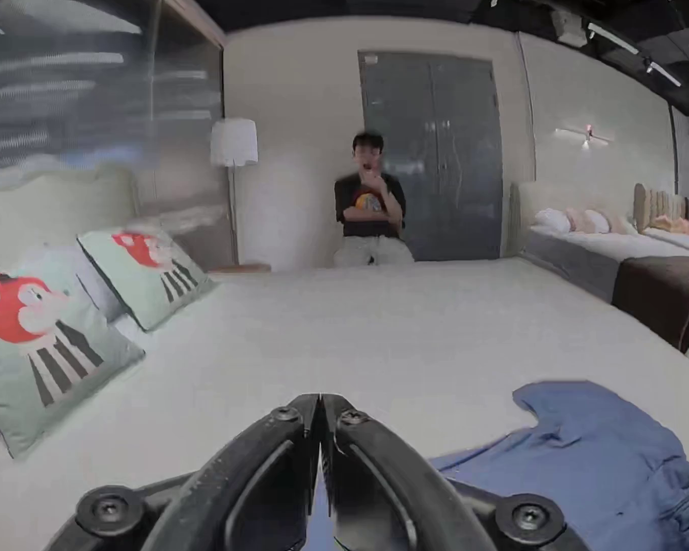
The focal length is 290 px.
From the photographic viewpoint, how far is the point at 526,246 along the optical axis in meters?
2.530

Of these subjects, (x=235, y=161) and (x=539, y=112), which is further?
(x=539, y=112)

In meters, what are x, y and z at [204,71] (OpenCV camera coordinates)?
(-1.230, -1.852, 1.956)

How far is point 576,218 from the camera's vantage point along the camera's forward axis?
85.17 inches

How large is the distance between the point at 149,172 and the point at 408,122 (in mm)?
2262

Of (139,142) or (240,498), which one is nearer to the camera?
(240,498)

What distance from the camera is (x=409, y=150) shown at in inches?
101.08

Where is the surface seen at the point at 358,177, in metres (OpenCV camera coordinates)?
(0.092, -0.612, 1.727)

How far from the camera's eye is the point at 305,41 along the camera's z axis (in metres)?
2.238

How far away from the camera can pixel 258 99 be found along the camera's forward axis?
240.1 centimetres

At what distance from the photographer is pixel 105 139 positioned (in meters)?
0.971

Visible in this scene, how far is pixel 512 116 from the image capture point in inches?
95.72

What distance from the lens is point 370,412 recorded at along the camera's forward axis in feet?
1.386

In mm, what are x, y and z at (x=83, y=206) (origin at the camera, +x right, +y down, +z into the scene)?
(-1060, -288, 829)

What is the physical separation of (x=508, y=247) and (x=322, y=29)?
2.996 m

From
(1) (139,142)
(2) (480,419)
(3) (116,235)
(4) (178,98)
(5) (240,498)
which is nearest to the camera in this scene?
(5) (240,498)

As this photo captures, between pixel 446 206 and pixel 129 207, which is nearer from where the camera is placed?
pixel 129 207

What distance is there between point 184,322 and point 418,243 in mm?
2442

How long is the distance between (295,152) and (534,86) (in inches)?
108.63

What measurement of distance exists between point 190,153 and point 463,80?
266.8 cm

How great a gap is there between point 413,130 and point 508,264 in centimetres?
189.7

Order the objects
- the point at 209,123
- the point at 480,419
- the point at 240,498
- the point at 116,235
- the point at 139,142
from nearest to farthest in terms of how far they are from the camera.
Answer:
the point at 240,498 < the point at 480,419 < the point at 116,235 < the point at 139,142 < the point at 209,123

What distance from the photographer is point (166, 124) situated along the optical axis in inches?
60.03
